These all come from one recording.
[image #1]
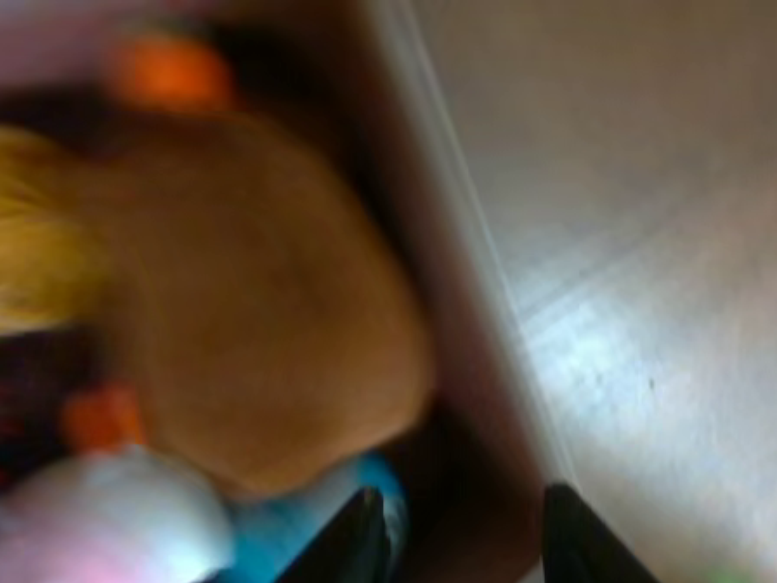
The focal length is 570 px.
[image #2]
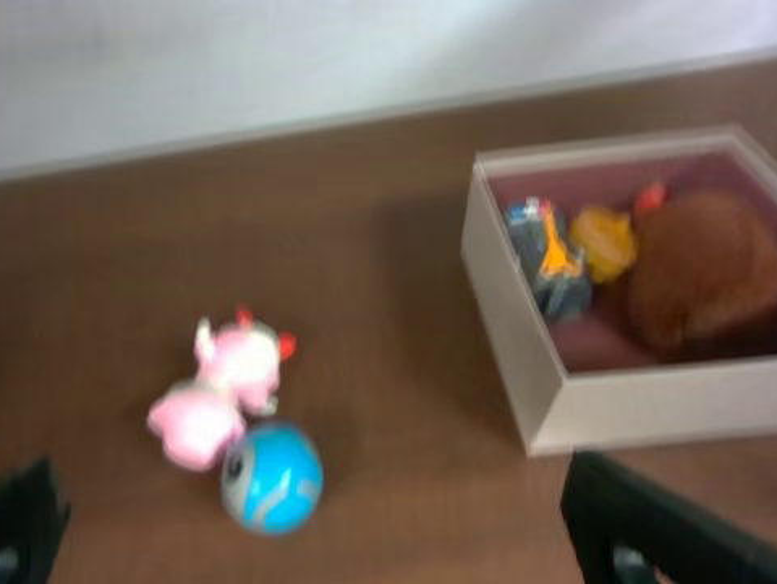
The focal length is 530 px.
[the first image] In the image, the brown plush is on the left.
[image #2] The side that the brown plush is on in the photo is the right.
